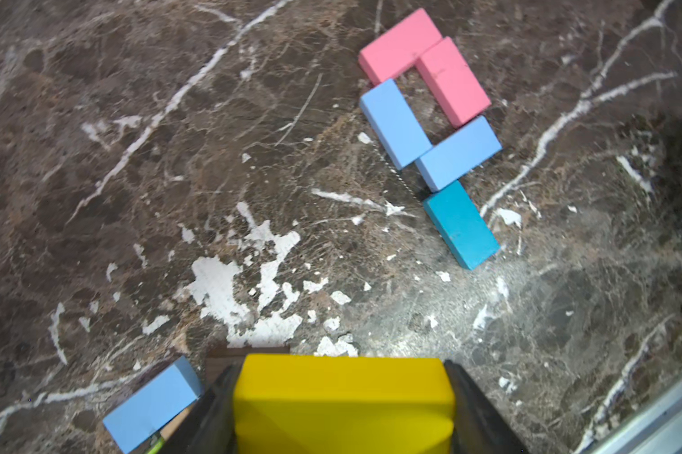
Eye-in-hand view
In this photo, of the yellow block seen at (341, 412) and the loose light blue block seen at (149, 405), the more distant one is the loose light blue block.
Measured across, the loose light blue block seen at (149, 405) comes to 30 mm.
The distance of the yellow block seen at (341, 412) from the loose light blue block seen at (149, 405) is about 206 mm.
